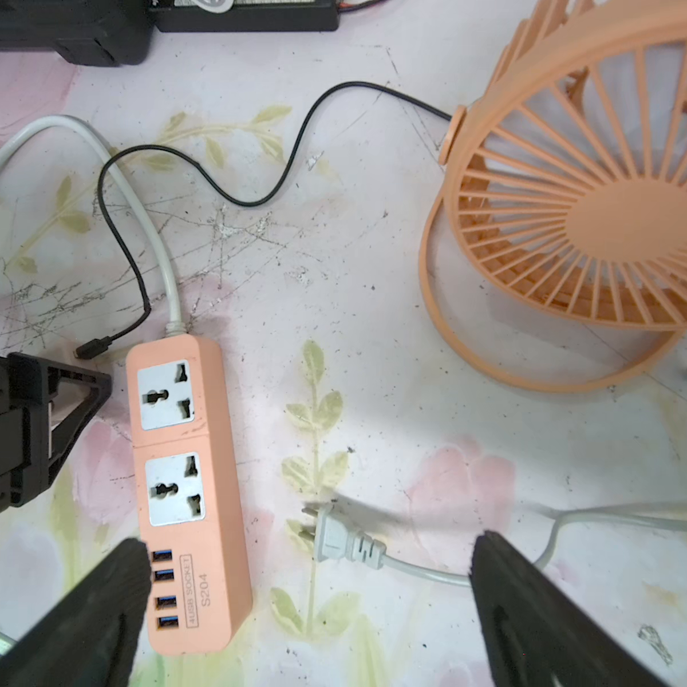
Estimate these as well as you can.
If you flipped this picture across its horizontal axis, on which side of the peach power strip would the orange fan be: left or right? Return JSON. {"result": "right"}
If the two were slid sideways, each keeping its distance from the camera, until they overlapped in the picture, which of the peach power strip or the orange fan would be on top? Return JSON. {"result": "the orange fan"}
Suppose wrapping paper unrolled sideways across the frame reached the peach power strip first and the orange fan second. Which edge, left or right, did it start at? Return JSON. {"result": "left"}
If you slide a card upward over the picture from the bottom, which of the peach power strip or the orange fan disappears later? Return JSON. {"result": "the orange fan"}
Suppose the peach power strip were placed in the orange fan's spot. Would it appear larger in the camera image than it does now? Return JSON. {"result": "yes"}
